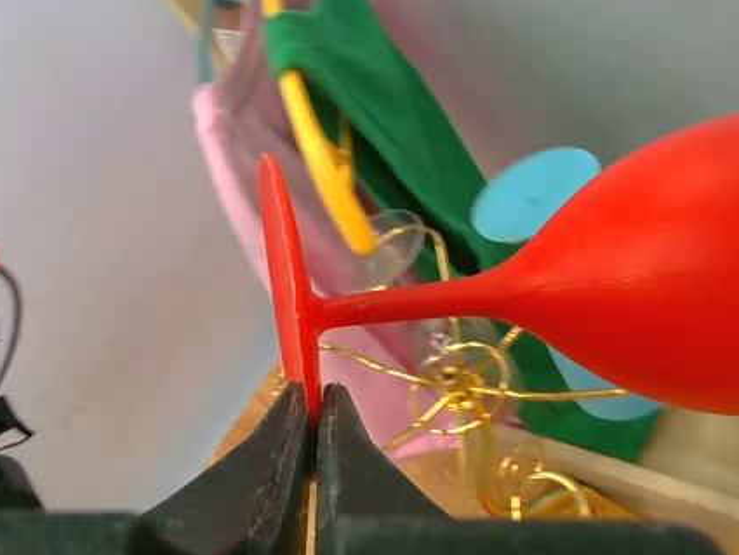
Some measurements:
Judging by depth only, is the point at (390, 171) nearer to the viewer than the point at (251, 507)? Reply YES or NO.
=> NO
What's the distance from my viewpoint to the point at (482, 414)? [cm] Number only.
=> 36.3
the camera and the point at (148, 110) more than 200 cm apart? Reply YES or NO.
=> NO
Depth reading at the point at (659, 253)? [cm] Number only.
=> 15.0
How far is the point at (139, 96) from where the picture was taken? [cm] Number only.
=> 87.4
